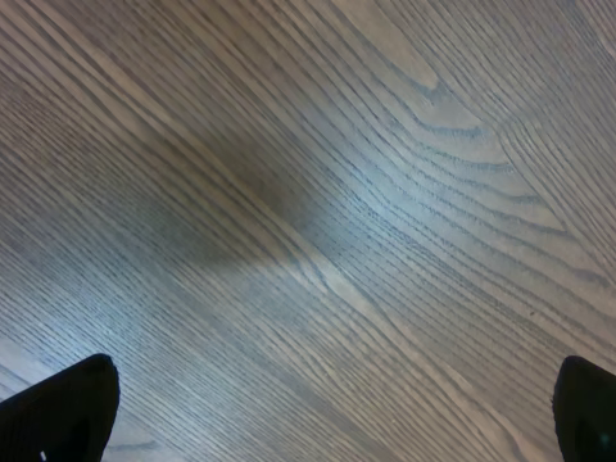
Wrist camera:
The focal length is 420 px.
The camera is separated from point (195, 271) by 25.0 centimeters.
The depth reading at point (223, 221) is 24.6 centimeters.
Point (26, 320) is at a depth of 24.7 centimeters.
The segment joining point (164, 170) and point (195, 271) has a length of 6.1 centimeters.
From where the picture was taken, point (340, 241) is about 25.4 centimeters away.
